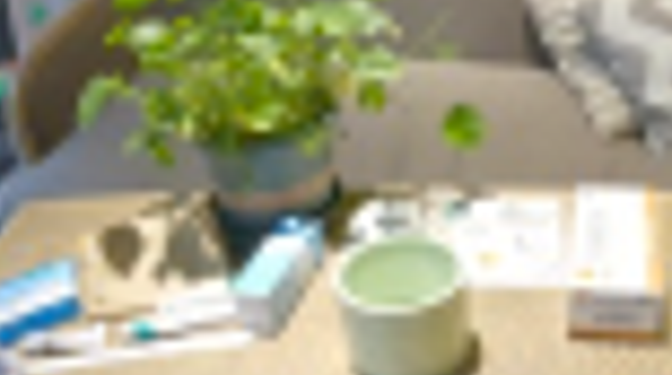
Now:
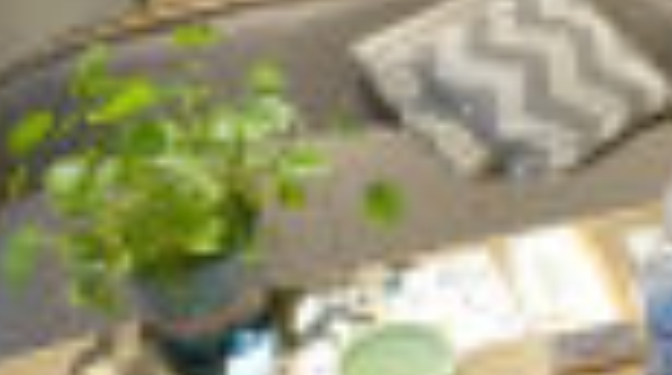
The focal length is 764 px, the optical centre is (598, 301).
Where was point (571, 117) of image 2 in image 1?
out of view
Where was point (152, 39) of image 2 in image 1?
out of view
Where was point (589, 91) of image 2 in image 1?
out of view
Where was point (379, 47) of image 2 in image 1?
out of view
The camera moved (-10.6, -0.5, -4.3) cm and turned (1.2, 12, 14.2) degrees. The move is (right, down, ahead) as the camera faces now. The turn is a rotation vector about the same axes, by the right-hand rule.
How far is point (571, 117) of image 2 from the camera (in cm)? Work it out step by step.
Same point in image 1: out of view, so can't triangulate
Depth by eye ≈ 143.5 cm
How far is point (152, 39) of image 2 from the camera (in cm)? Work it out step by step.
Same point in image 1: out of view, so can't triangulate
Depth by eye ≈ 136.2 cm
